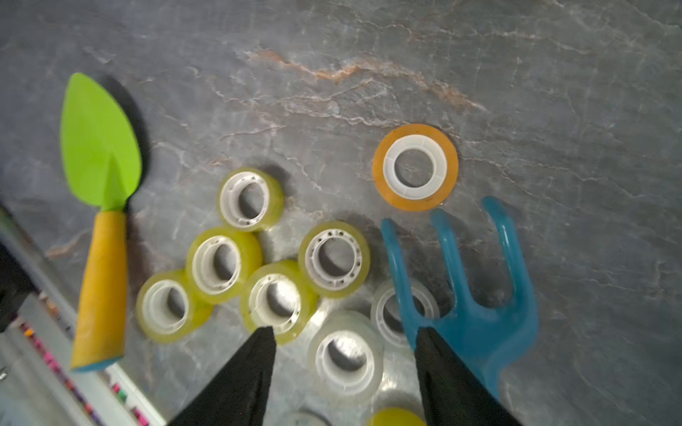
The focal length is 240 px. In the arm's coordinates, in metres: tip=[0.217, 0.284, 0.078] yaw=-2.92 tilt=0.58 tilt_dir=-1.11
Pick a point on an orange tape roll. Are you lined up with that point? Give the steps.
Orange tape roll: at (422, 138)
Going straight down, the gripper lands at: (359, 297)
Gap right in the image ≈ 0.043 m
Gap up in the image ≈ 0.099 m
Image right, in the arm's axes = (cos(yaw), sin(yaw)) = (cos(-2.92), sin(-2.92)) = (-0.976, -0.220)
Image up, in the arm's axes = (-sin(yaw), cos(yaw)) = (0.220, -0.976)
Move = gap right * image right + gap up * image up = 0.043 * (-0.976, -0.220) + 0.099 * (0.220, -0.976) = (-0.020, -0.106) m
Goal = tip + move = (0.217, 0.284) + (-0.020, -0.106) = (0.197, 0.178) m
Length of the move = sqrt((-0.020)^2 + (-0.106)^2) = 0.108 m
Lined up (within 0.02 m)? 0.108 >= 0.02, so no
